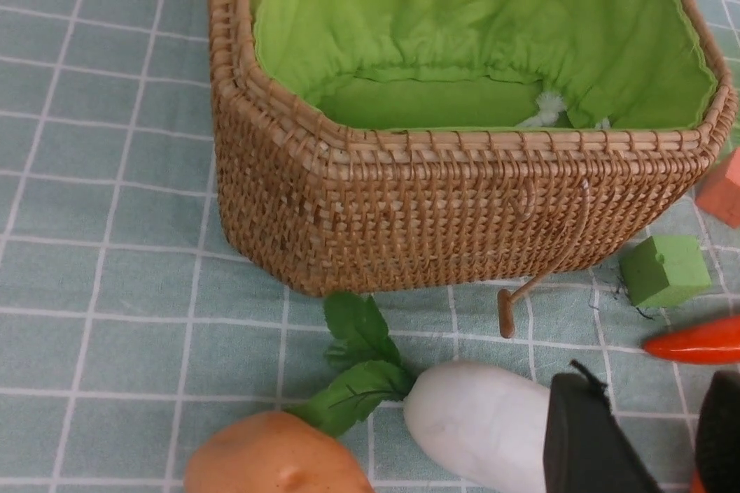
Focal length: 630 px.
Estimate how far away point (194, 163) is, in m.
0.375
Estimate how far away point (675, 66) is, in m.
0.355
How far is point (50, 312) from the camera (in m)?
0.316
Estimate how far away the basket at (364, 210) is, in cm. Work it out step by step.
Physical size ≈ 24.7 cm
Opposite edges: (215, 148), (720, 148)
Size in the image = 720 - 215 = 505 px
Distance from the camera = focal length × physical size / size in the image = 630 × 24.7 / 505 = 30.8 cm
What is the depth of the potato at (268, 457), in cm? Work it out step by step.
Physical size ≈ 6.8 cm
Opposite edges: (191, 457), (353, 457)
Size in the image = 353 - 191 = 162 px
Distance from the camera = focal length × physical size / size in the image = 630 × 6.8 / 162 = 26.4 cm
